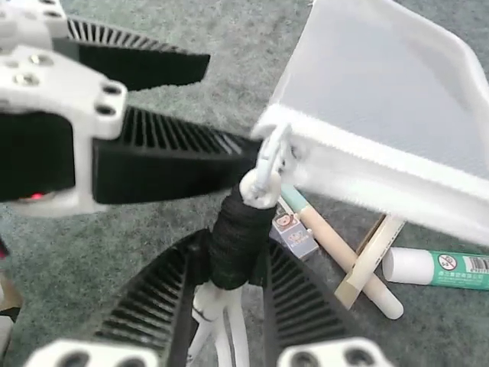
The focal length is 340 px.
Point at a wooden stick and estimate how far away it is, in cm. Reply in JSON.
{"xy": [374, 256], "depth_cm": 19.1}
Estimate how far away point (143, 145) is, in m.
0.09
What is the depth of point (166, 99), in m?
0.26
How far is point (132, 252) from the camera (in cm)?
21.2
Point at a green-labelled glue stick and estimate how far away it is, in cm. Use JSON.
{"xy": [435, 269], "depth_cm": 18.9}
